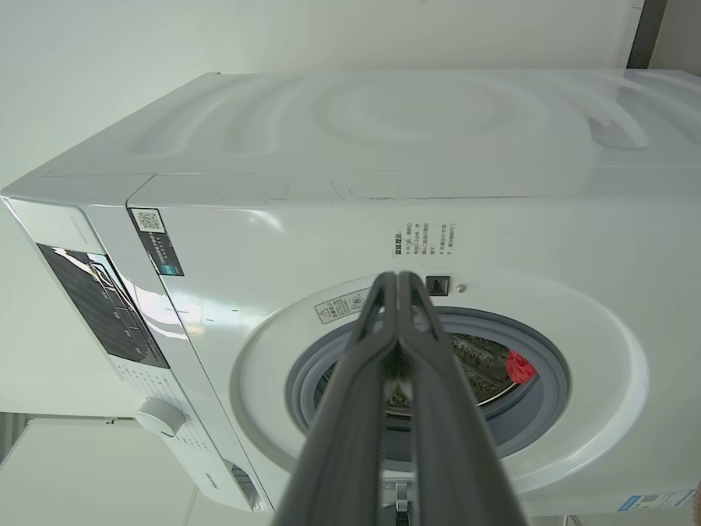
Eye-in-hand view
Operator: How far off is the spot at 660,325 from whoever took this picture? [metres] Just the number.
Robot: 0.332
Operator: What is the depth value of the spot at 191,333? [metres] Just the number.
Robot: 0.392
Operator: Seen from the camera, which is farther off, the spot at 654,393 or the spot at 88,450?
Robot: spot at 88,450
